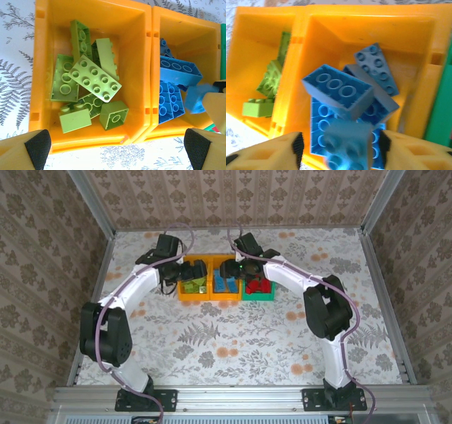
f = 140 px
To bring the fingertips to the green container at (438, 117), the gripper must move 57 millimeters right, 20 millimeters up and 5 millimeters back.
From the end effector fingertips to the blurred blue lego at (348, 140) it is 5 millimeters.
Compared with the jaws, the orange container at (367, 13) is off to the right.
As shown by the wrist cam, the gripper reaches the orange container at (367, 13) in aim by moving up.
